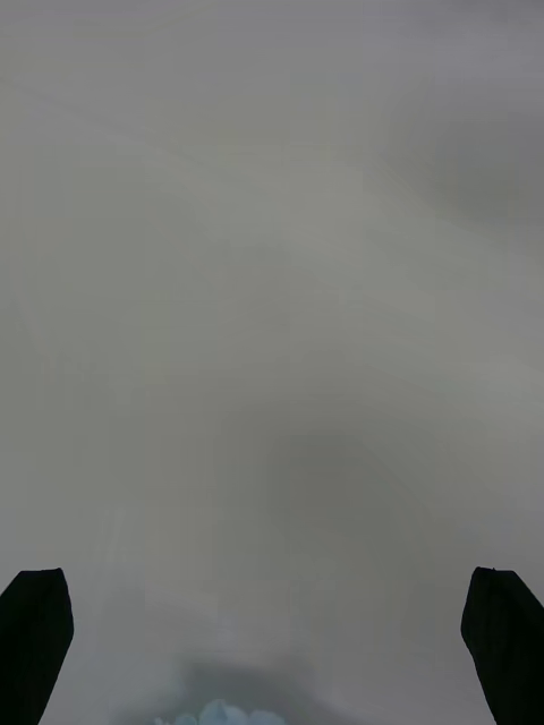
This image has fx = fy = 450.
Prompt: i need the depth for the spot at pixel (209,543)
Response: 30.4 centimetres

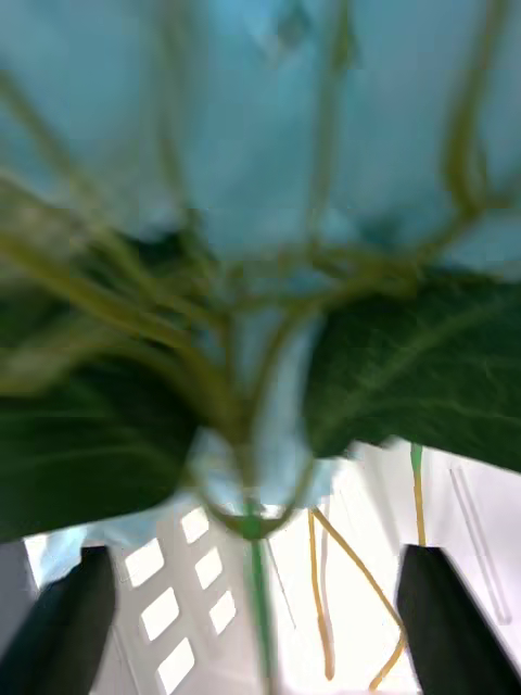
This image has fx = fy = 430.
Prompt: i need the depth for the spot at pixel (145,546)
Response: 20.4 centimetres

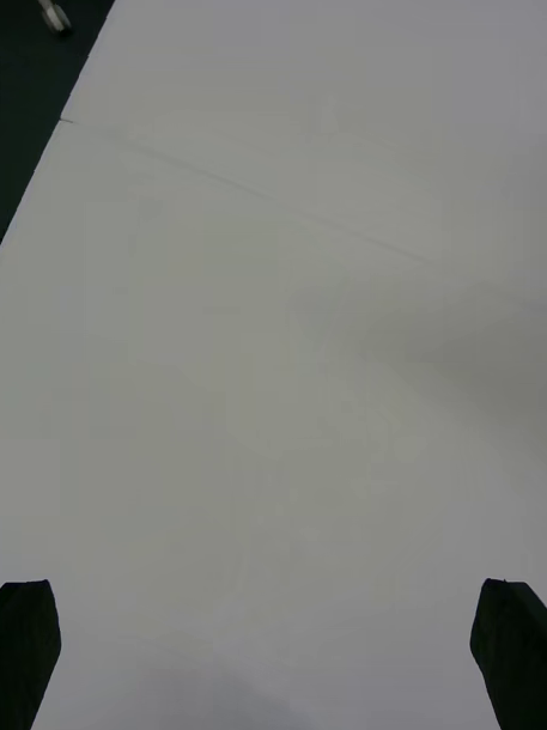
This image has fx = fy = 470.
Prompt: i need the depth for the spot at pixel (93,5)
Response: 120.6 centimetres

